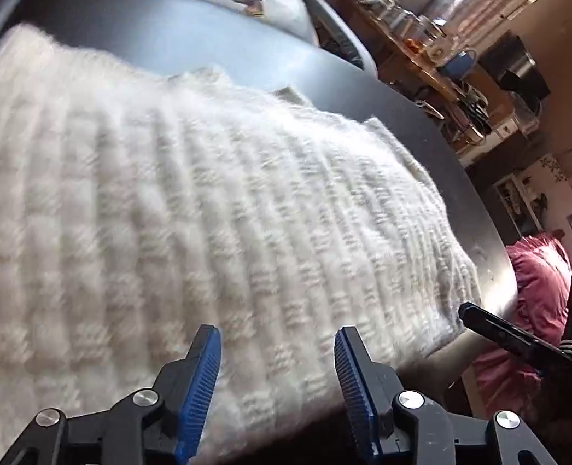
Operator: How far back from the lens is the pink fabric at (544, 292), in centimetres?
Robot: 81.3 cm
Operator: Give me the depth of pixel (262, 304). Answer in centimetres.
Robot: 15.9 cm
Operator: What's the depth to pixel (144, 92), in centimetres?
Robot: 18.1 cm
